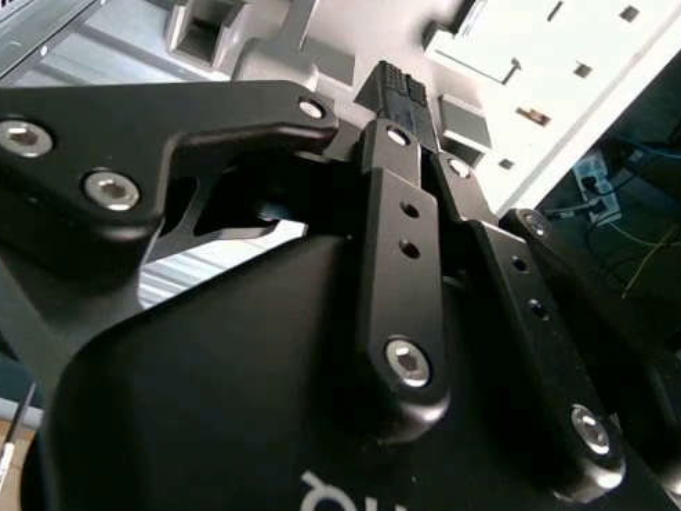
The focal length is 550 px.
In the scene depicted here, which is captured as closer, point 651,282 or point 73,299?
point 73,299

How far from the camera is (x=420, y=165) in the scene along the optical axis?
0.415ft

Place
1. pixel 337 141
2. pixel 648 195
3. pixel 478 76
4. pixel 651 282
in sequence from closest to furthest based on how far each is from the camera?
pixel 337 141 → pixel 478 76 → pixel 648 195 → pixel 651 282

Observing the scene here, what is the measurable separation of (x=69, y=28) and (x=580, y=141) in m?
0.32

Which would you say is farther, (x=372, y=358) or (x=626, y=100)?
(x=626, y=100)

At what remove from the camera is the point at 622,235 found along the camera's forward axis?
4.665 ft

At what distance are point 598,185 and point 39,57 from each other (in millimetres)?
1332

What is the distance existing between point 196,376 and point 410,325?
0.03 meters

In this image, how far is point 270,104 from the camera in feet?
0.37

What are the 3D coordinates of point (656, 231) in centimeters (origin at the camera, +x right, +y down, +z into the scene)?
(82.5, -6.3, 140.1)

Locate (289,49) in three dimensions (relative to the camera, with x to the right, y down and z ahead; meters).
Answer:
(-0.019, -0.076, 0.199)

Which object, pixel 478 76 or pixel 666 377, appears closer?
pixel 666 377

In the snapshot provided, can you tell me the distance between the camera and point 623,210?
1366 millimetres

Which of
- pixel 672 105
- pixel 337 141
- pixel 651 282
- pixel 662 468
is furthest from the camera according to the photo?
pixel 651 282

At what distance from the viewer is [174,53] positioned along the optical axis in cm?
29.5

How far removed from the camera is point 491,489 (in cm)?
7.2

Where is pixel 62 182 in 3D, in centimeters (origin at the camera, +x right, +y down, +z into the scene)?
(-3.6, -1.0, 7.2)

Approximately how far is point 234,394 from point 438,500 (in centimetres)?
2.8

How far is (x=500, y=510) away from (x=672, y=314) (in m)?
1.83

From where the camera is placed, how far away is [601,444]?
7.5cm

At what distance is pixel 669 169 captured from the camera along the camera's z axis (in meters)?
1.27

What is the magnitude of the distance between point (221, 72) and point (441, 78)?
0.14 m

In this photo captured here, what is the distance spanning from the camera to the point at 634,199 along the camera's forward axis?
134.0 cm
